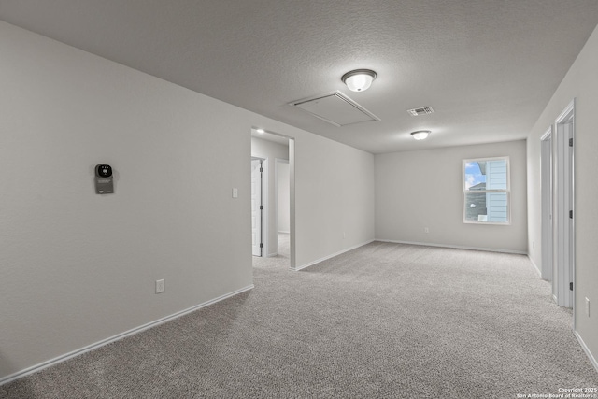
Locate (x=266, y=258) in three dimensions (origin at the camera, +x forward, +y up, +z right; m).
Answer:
(5.82, -1.21, -0.66)

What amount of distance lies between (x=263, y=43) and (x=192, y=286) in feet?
8.31

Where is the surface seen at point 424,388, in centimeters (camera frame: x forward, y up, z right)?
(184, -122, 81)

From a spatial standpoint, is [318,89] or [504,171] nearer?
[318,89]

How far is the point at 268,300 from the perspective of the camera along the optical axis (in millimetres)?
3434

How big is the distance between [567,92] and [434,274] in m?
2.89

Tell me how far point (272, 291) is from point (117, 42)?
3.08 m

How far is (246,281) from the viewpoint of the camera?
12.6 feet

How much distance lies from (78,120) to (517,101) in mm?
4715

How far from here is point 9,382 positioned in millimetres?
1930

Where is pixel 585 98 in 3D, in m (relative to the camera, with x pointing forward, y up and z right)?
(2.21, 0.79, 2.23)

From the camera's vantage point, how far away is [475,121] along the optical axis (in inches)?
178

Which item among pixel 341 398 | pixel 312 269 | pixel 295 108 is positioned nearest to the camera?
pixel 341 398

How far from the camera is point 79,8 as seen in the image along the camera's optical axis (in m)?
1.80

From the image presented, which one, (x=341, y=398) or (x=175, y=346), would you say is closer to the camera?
(x=341, y=398)

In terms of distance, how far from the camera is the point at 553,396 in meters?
1.75

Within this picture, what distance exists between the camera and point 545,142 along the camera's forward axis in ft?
12.8

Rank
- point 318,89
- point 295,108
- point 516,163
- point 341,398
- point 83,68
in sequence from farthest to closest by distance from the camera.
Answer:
point 516,163
point 295,108
point 318,89
point 83,68
point 341,398

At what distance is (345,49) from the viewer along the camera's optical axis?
89.7 inches

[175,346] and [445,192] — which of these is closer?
[175,346]

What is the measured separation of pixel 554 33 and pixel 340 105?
6.71 ft

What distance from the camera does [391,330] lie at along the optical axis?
8.66 ft

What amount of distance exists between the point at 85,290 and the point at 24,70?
1.70 meters
